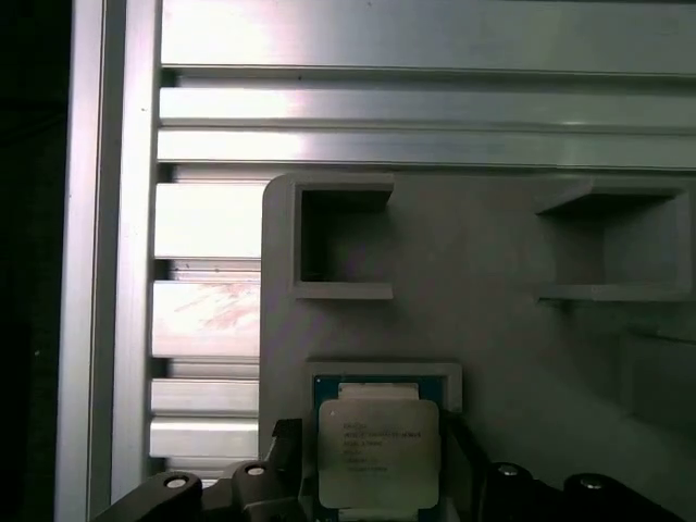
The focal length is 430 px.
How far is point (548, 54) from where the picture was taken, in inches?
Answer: 7.0
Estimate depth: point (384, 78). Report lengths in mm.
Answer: 180
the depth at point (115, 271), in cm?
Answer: 17.6
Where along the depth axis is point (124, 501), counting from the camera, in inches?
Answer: 3.8
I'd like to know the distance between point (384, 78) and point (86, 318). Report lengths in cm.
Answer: 15.7
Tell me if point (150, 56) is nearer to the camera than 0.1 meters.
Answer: No.
